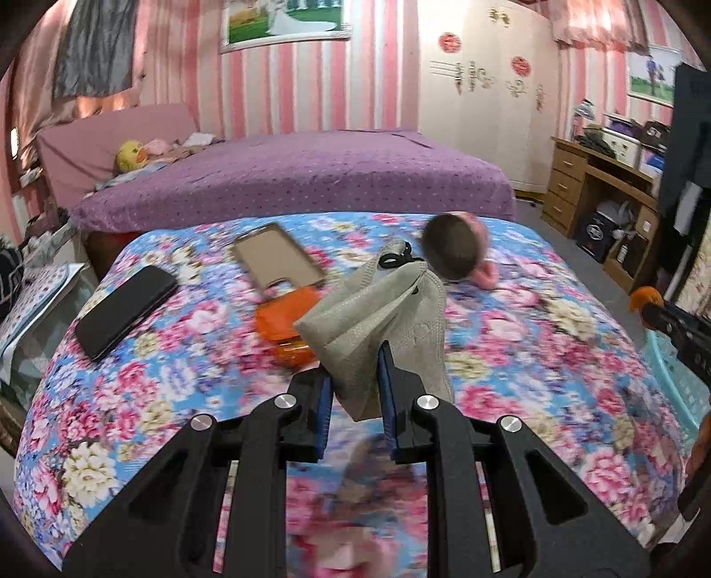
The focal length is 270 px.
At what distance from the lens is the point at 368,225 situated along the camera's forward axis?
15.16 inches

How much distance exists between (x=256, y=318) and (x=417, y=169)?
0.859 meters

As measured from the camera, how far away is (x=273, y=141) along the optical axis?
1.656 metres

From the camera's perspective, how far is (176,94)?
1.876 meters

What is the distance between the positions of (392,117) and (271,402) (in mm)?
2994

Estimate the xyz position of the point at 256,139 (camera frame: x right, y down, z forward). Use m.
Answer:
(-0.805, -1.174, 1.925)

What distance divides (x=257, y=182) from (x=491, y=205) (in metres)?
0.881

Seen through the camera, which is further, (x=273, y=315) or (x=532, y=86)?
(x=532, y=86)

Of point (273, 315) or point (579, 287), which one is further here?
point (579, 287)

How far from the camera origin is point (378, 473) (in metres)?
0.140

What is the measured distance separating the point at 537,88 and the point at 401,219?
9.230 ft

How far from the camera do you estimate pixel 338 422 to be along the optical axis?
17.2 centimetres

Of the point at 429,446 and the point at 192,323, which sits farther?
the point at 192,323

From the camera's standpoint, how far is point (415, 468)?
0.464 feet

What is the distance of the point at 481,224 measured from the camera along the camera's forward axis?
0.283 m

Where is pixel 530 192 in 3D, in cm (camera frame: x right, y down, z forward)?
(181.9, -93.9, 232.3)

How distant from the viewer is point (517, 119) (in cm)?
192.5

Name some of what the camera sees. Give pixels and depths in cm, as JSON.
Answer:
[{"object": "floral tablecloth", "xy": [155, 378], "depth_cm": 18.3}, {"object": "grey face mask", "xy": [378, 311], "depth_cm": 12.0}]
